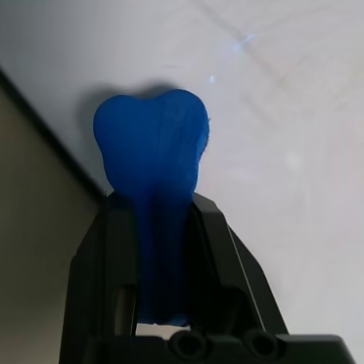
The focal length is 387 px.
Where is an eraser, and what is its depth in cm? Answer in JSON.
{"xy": [151, 153], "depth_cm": 12.0}
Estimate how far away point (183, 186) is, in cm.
11.8
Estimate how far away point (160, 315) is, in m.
0.113
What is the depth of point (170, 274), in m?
0.114
